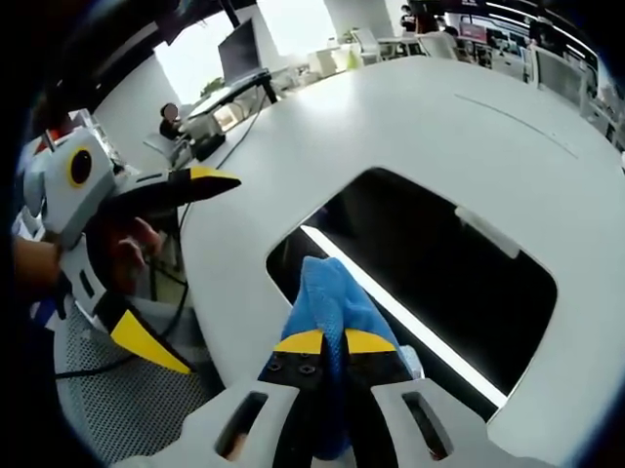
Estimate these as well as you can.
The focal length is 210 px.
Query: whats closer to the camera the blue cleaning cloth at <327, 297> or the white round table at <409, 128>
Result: It's the blue cleaning cloth.
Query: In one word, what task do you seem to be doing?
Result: Wiping
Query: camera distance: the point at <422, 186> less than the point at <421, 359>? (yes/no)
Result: No
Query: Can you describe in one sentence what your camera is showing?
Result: A gripper with yellow-tipped jaws holds a blue cloth over a white table with a glossy black rounded panel on it, while another similar gripper is visible at the left and an office with desks and chairs is in the background.
